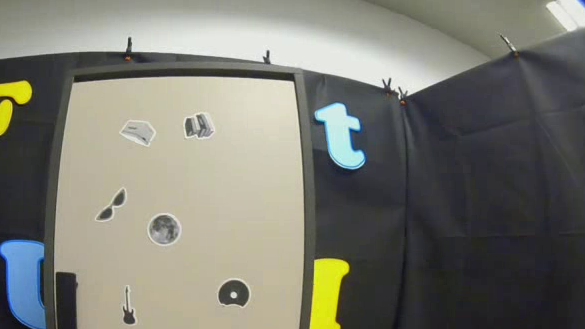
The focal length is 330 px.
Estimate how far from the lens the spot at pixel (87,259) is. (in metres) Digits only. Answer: 0.357
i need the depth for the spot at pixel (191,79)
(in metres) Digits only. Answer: 0.489
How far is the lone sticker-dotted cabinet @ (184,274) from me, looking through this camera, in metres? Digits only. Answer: 0.394
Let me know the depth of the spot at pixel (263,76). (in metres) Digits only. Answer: 0.534
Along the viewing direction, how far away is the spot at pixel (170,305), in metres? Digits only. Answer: 0.375
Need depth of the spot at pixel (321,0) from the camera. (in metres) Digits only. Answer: 1.471
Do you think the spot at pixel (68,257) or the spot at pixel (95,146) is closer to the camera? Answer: spot at pixel (68,257)
